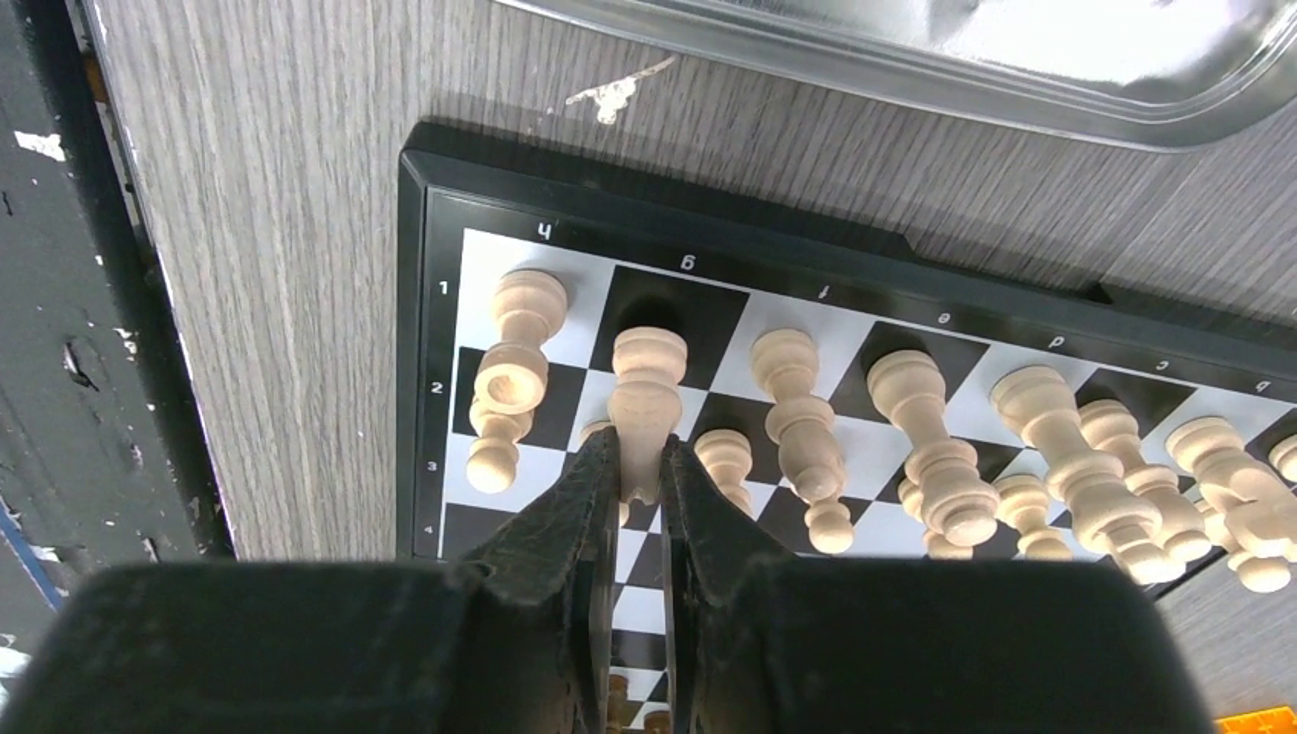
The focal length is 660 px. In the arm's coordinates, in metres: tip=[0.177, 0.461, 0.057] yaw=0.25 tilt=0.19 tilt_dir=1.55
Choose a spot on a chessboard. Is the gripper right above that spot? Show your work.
Chessboard: pixel (659, 263)
Spot straight below the gripper: (633, 337)
Offset right in the image ≈ 0.006 m
Offset up in the image ≈ 0.033 m
Image right, in the arm's axes = (cos(yaw), sin(yaw)) = (cos(0.25), sin(0.25)) = (0.969, 0.247)
Image up, in the arm's axes = (-sin(yaw), cos(yaw)) = (-0.247, 0.969)
Move = offset right × image right + offset up × image up = 0.006 × (0.969, 0.247) + 0.033 × (-0.247, 0.969) = (-0.002, 0.033) m
New position = tip + move = (0.177, 0.461) + (-0.002, 0.033) = (0.175, 0.494) m
Length of the move = √((-0.002)² + 0.033²) = 0.033 m
Lined up (within 0.02 m)? 0.033 ≥ 0.02, so no
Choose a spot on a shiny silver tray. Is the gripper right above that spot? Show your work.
Shiny silver tray: pixel (1155, 75)
Spot straight below the gripper: (633, 337)
Offset right in the image ≈ 0.108 m
Offset up in the image ≈ 0.070 m
Image right, in the arm's axes = (cos(yaw), sin(yaw)) = (cos(0.25), sin(0.25)) = (0.969, 0.247)
Image up, in the arm's axes = (-sin(yaw), cos(yaw)) = (-0.247, 0.969)
Move = offset right × image right + offset up × image up = 0.108 × (0.969, 0.247) + 0.070 × (-0.247, 0.969) = (0.087, 0.095) m
New position = tip + move = (0.177, 0.461) + (0.087, 0.095) = (0.264, 0.556) m
Length of the move = √(0.087² + 0.095²) = 0.129 m
Lined up (within 0.02 m)? 0.129 ≥ 0.02, so no
